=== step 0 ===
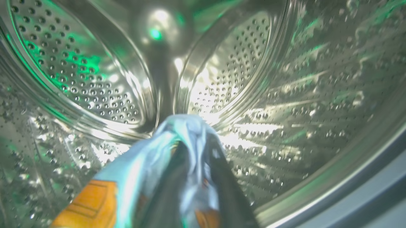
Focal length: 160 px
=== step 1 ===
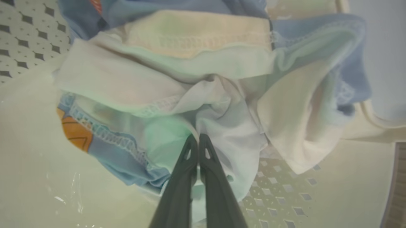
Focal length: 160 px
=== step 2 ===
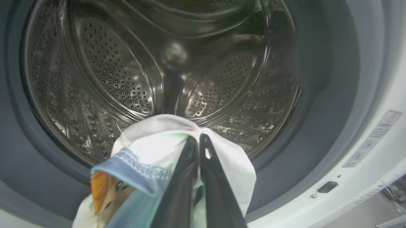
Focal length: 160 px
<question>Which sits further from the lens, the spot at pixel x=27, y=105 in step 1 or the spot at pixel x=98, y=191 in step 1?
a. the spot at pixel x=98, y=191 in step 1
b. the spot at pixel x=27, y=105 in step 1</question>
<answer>a.</answer>
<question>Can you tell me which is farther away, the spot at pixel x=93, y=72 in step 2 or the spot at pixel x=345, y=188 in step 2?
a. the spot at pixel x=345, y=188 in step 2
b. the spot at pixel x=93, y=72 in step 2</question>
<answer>b.</answer>
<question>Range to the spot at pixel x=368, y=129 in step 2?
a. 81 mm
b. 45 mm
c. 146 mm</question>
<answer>c.</answer>
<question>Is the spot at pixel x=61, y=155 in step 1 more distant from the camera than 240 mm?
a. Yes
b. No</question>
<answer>b.</answer>
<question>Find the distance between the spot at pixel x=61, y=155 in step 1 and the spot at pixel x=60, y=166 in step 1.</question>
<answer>10 mm</answer>
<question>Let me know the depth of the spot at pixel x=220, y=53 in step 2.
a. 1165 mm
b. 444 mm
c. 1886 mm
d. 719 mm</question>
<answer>b.</answer>
